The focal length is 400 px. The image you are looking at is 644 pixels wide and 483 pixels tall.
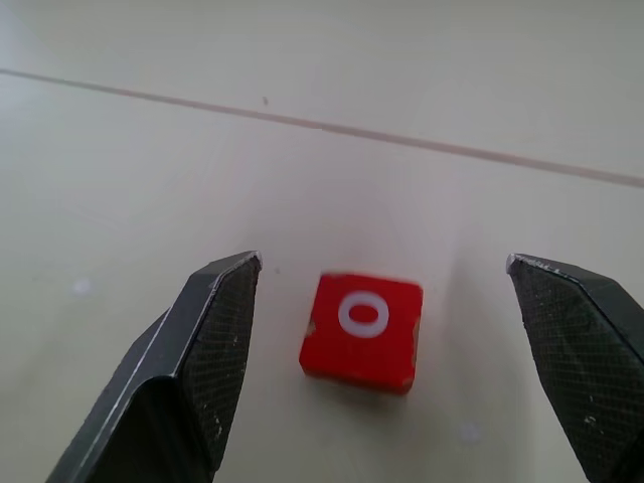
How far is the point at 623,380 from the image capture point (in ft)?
0.198

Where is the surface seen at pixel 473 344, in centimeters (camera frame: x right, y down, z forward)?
(4.2, 2.8, 10.6)

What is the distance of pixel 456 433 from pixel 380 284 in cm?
4.1

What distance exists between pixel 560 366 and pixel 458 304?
0.039 m

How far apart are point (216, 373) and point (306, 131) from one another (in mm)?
119

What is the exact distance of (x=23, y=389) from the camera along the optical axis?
0.106 m

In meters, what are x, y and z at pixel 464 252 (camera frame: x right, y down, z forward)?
(0.046, 0.004, 0.124)

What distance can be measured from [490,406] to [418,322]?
2.6 cm

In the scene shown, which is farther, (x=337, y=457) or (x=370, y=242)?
(x=370, y=242)

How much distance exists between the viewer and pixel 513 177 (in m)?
0.144

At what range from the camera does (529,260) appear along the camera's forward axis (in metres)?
0.090

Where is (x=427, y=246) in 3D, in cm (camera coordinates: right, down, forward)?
(3.5, 0.2, 12.7)

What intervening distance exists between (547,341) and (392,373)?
3.5cm

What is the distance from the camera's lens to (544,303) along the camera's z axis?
83 millimetres

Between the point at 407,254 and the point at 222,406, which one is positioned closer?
the point at 222,406

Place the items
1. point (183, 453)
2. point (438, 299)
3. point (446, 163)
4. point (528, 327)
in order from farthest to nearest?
1. point (446, 163)
2. point (438, 299)
3. point (528, 327)
4. point (183, 453)

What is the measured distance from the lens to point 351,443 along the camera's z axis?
0.096 m

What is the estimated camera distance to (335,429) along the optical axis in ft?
0.320

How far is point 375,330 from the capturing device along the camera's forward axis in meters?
0.103

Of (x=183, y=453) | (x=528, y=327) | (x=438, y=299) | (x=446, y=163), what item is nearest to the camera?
(x=183, y=453)

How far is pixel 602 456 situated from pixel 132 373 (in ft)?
0.247

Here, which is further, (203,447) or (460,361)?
(460,361)

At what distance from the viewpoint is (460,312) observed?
11.2cm
